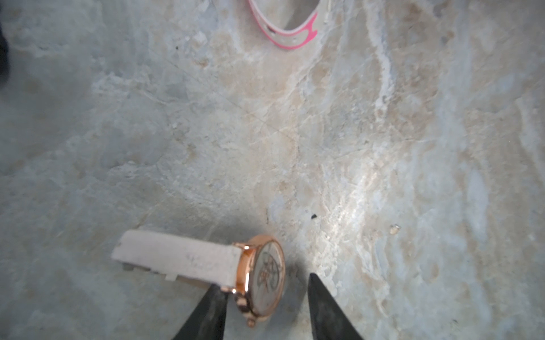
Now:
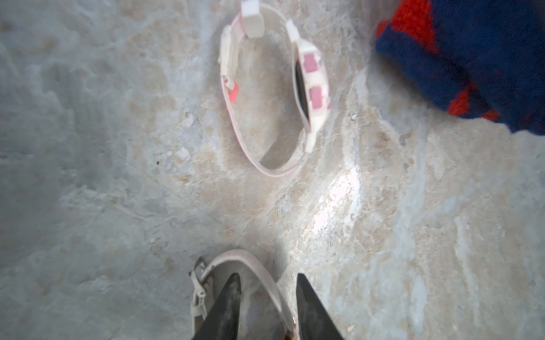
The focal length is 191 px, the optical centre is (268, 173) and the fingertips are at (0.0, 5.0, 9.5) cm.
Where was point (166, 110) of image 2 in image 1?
out of view
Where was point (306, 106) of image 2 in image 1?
out of view
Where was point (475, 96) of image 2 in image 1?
out of view
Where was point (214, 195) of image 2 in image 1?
[232, 78]
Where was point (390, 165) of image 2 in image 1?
[424, 40]
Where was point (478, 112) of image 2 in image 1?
out of view
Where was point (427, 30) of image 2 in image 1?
out of view
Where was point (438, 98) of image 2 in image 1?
out of view
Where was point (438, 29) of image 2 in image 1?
out of view
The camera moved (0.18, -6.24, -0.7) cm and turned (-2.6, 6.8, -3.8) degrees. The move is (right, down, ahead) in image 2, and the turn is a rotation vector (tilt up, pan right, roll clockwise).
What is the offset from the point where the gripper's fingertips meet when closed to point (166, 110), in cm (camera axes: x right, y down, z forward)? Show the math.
In image 1: out of view, so can't triangulate
Depth ≈ 9.4 cm
Right of the camera ≈ -5.1 cm
Down from the camera ≈ -2.9 cm
From the fingertips = (right, down, depth) - fingertips = (-5.1, -2.9, 9.4) - (0.0, 5.0, 9.5) = (-5.1, -7.9, -0.1) cm
Between the fingers? no
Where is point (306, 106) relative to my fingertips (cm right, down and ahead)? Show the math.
In image 1: out of view, so can't triangulate
Depth ≈ 8.0 cm
Right of the camera ≈ 1.6 cm
Down from the camera ≈ -2.6 cm
From the fingertips = (right, down, depth) - fingertips = (1.6, -2.6, 8.0) - (0.0, 5.0, 9.5) = (1.6, -7.6, -1.5) cm
Between the fingers? no
